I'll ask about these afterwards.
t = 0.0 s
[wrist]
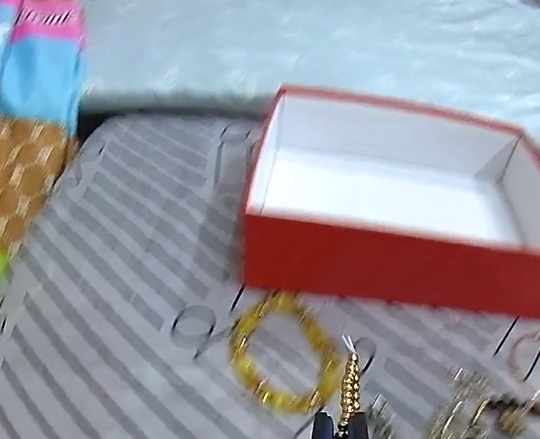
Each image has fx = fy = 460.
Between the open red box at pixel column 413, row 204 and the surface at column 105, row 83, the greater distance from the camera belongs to the surface at column 105, row 83.
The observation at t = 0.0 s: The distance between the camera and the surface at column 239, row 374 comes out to 24.2 cm.
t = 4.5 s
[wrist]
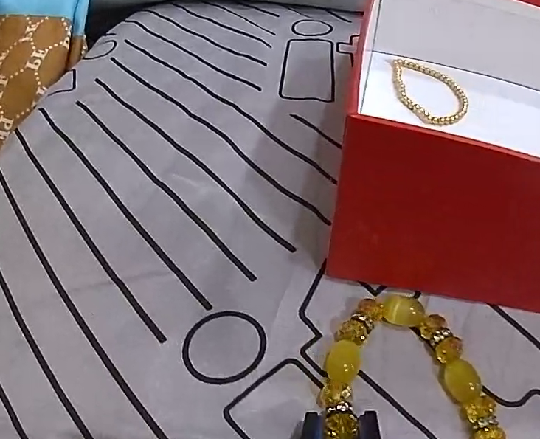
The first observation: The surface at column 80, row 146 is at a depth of 44.7 cm.
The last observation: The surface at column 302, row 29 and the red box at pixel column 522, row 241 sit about 21.9 cm from each other.
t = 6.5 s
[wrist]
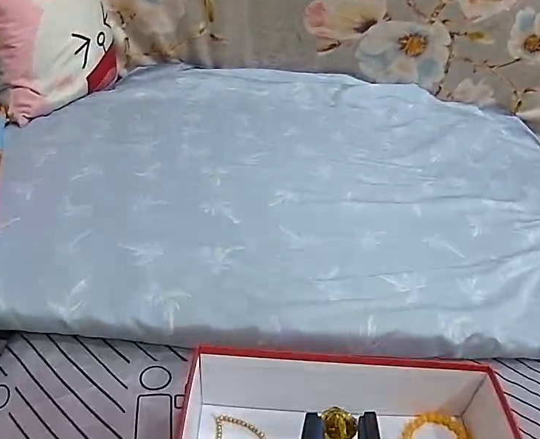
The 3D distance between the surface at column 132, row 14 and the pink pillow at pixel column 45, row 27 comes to 29.8 cm.
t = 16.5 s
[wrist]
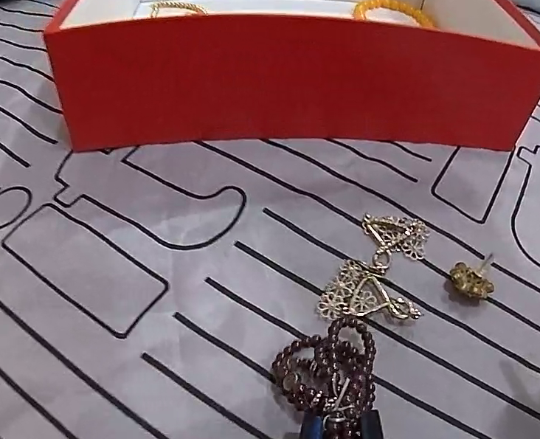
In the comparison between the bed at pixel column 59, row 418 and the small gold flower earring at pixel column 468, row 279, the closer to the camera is the bed.
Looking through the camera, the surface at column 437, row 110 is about 20.0 cm away.
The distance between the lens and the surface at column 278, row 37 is 16.9 cm.
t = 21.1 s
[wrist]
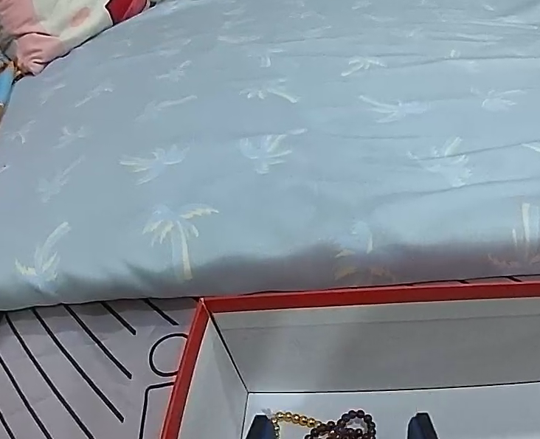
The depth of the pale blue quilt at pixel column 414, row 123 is 28.5 cm.
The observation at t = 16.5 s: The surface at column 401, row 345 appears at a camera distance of 15.0 cm.
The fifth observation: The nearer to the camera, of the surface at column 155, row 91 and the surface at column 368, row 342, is the surface at column 368, row 342.
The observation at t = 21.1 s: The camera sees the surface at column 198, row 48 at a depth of 48.3 cm.
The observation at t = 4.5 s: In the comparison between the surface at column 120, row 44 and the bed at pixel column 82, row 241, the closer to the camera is the bed at pixel column 82, row 241.
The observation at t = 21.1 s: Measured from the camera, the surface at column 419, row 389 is 17.7 cm away.
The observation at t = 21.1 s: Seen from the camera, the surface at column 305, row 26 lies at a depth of 49.5 cm.
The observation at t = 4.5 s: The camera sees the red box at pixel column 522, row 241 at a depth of 11.7 cm.
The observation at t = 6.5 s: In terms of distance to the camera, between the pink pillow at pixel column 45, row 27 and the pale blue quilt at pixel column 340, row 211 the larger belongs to the pink pillow.
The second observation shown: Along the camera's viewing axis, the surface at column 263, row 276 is 15.4 cm out.
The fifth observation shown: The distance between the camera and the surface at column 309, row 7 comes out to 57.5 cm.
